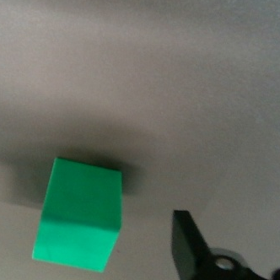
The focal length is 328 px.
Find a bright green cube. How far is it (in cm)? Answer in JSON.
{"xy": [80, 215], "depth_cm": 13.4}
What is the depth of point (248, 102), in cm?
13.4
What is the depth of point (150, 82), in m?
0.131
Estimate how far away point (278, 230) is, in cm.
17.2
